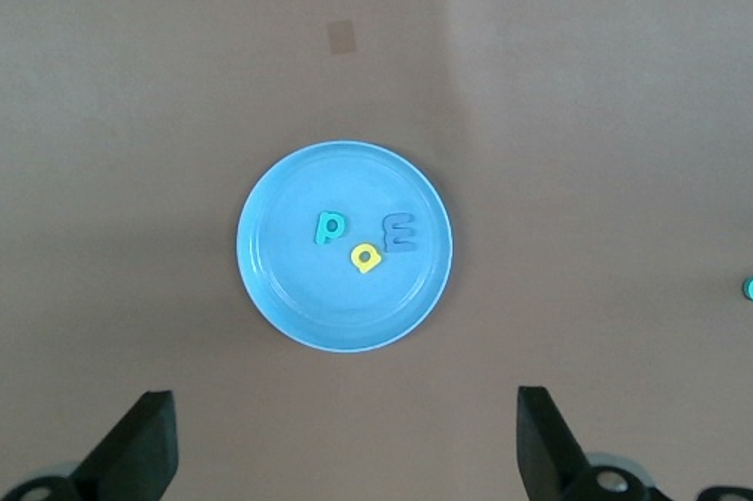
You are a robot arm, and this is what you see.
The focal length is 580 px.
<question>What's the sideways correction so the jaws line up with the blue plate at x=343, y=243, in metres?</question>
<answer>0.031 m left.</answer>
